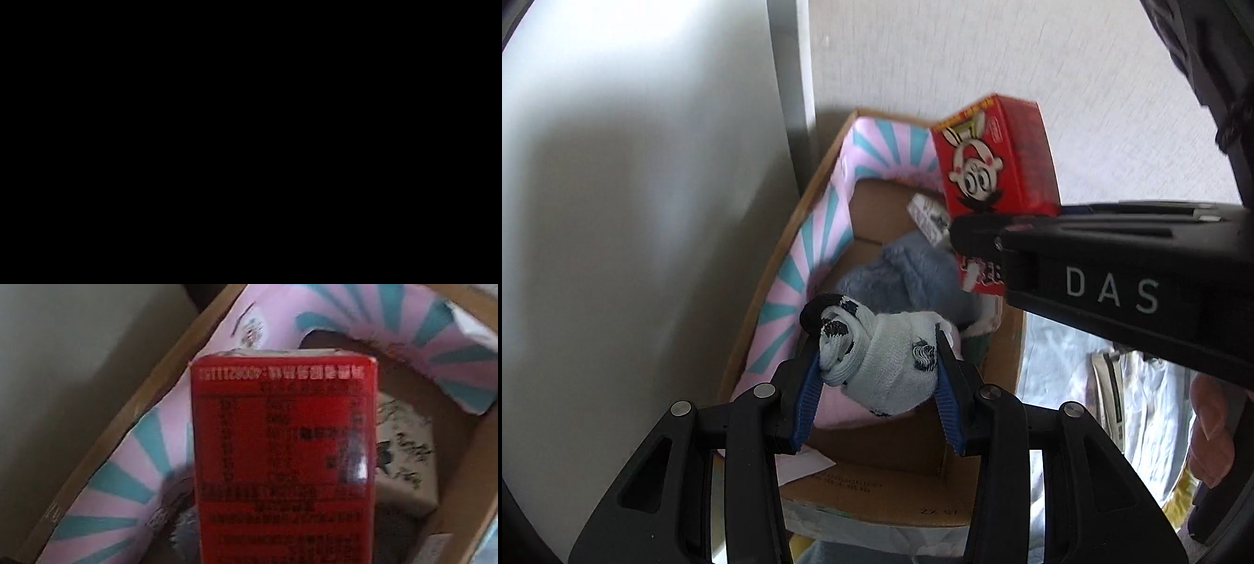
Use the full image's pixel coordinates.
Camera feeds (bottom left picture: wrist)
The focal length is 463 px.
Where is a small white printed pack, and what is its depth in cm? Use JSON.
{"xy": [407, 459], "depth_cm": 24.7}
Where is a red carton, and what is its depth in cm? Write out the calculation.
Pixel: (284, 520)
Opposite edges: (201, 545), (373, 543)
Apparent size = √((373 - 201)² + (545 - 543)²) = 172 px
Real size ≈ 3.1 cm
Depth = focal length × real size / apparent size = 463 × 3.1 / 172 = 8.3 cm
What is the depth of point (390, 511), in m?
0.24
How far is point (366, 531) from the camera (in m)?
0.08
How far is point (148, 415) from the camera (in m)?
0.24
